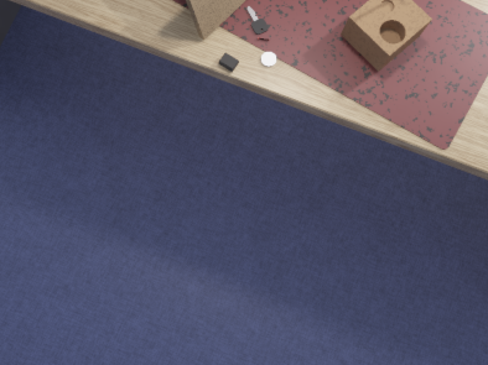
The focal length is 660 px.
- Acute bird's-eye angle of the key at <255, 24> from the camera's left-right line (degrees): 63
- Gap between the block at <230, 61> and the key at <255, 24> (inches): 2
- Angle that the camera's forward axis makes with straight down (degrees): 15
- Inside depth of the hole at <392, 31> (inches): 1
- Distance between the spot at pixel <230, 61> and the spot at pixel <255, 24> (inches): 3
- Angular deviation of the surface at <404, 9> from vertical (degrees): 90
